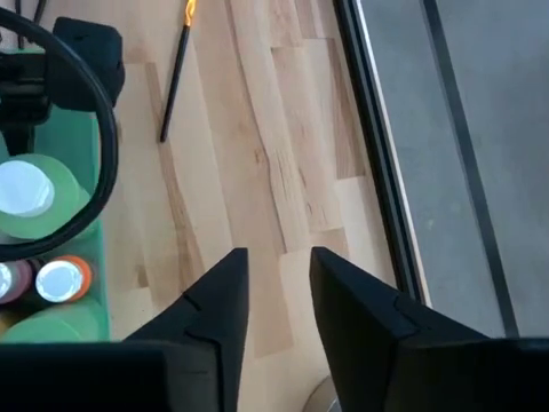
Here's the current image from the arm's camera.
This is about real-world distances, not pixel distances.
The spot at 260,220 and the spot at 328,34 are 246 mm apart.
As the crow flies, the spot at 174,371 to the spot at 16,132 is 254 mm.
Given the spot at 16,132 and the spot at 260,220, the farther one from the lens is the spot at 260,220.
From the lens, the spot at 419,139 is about 1581 mm away.
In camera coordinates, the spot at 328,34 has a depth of 456 mm.
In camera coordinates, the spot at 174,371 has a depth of 34 mm.
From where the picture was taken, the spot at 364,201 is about 443 mm away.
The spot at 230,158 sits 392 mm from the camera.
